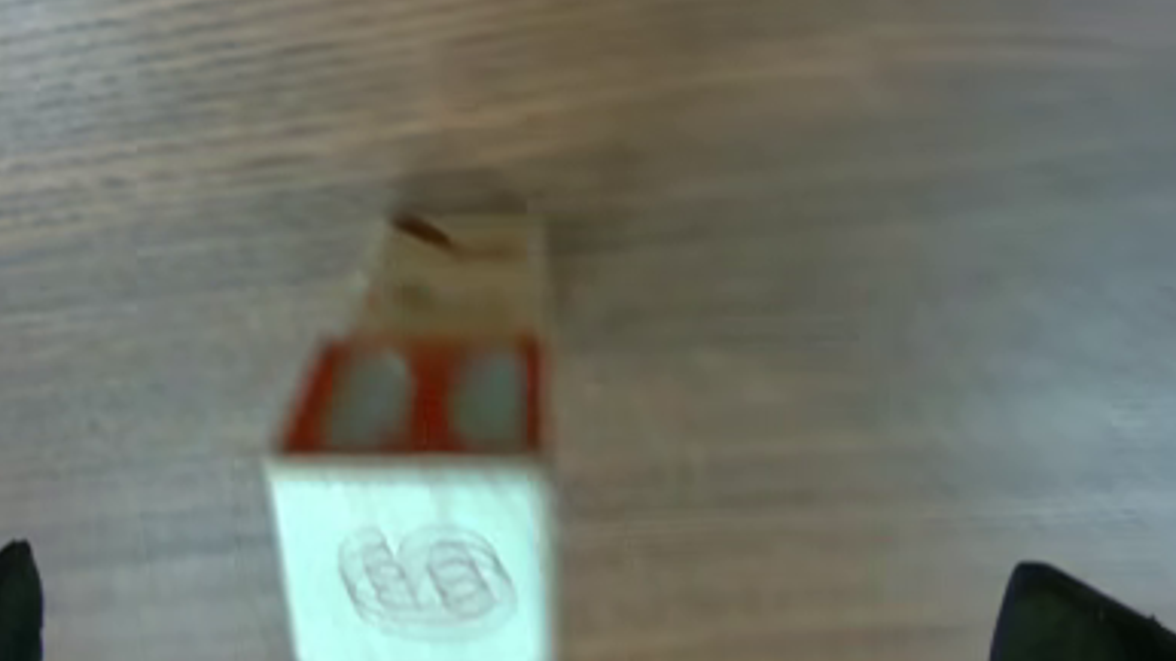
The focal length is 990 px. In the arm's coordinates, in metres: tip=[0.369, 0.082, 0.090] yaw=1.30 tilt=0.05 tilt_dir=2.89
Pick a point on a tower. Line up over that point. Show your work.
Tower: pixel (421, 476)
Going straight down, the gripper lands at: (517, 534)
Error right in the picture ≈ -0.009 m
Error up in the picture ≈ 0.008 m
Picture right, in the arm's axes = (cos(yaw), sin(yaw)) = (cos(1.30), sin(1.30)) = (0.267, 0.964)
Picture up, in the arm's axes = (-sin(yaw), cos(yaw)) = (-0.964, 0.267)
Move = error right * picture right + error up * picture up = -0.009 * (0.267, 0.964) + 0.008 * (-0.964, 0.267) = (-0.010, -0.007) m
Goal = tip + move = (0.369, 0.082) + (-0.010, -0.007) = (0.359, 0.075) m
Distance to move = sqrt((-0.010)^2 + (-0.007)^2) = 0.012 m
Lined up before moving (within 0.02 m)? 0.012 < 0.02, so yes
